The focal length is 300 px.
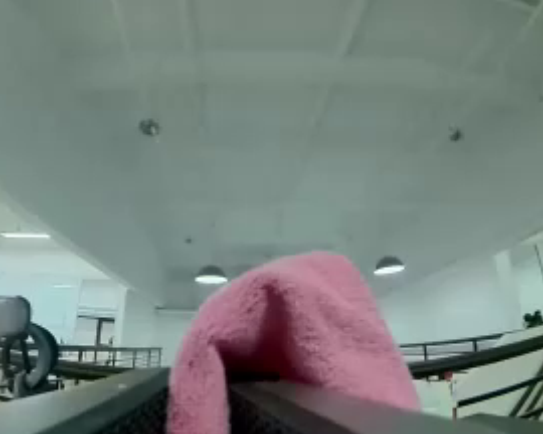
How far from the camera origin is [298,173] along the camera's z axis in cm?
438.6

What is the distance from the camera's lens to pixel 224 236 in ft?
19.46

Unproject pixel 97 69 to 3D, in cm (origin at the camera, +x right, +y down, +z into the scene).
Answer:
(-160.6, -144.2, 239.5)

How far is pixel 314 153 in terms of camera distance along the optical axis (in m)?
4.01

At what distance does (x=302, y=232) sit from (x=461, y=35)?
420.8 centimetres

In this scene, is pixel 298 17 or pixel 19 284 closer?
pixel 298 17

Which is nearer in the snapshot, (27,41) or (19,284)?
(27,41)

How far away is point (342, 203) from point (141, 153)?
332.7 cm

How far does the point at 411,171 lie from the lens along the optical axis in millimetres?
4483

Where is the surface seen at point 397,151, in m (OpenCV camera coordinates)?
(1.714, -0.867, 4.053)

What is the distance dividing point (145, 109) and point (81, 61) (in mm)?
864

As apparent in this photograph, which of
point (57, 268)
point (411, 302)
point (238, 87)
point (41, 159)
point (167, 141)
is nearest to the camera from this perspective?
point (41, 159)

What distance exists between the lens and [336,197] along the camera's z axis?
501.5 cm

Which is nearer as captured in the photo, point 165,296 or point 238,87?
point 238,87

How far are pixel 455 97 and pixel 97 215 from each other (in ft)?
14.97

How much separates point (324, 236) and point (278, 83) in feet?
12.63

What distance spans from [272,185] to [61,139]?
2983mm

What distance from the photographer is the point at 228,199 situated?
15.846 feet

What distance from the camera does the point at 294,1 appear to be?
2.15 metres

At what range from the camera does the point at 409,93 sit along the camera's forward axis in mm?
3164

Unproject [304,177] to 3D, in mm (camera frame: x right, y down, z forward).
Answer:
(492, -572, 4479)

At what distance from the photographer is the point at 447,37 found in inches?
99.03

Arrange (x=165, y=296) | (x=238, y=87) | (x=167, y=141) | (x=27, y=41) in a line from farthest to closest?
(x=165, y=296) > (x=167, y=141) > (x=238, y=87) > (x=27, y=41)
